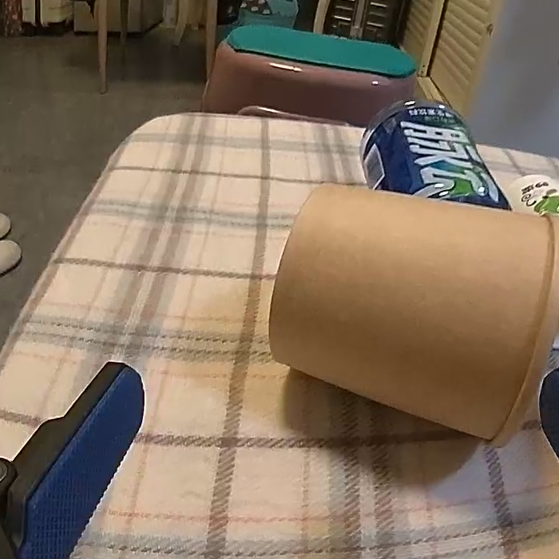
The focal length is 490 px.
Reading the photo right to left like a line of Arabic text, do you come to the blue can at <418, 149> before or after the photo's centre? before
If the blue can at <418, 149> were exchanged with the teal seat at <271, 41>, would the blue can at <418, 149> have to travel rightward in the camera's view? no
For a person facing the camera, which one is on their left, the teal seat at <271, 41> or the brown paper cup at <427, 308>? the brown paper cup
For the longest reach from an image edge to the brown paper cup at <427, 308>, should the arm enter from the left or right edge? left
